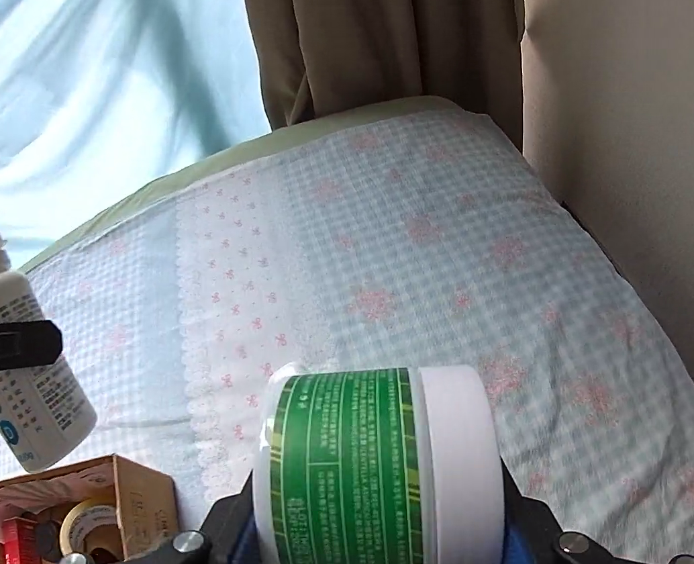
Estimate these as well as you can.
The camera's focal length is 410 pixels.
what's the real distance the green label at <370, 483> to the blue checked cover at <445, 273>
Roughly is fine. Say it as you would aloud.

thirty-nine centimetres

When you look at this picture and think about how far things are from the camera, which would you say is nearer, the pill bottle at <39, 411> or the blue checked cover at <445, 273>?

the pill bottle

What distance separates the green label at <370, 483> from the camera? Roughly is fine. Say it as you would aloud.

eight centimetres

Next, the distance between the tape roll at <89, 523> and point <250, 266>. Roughly is fine. Say it as you would aloud.

thirty-six centimetres

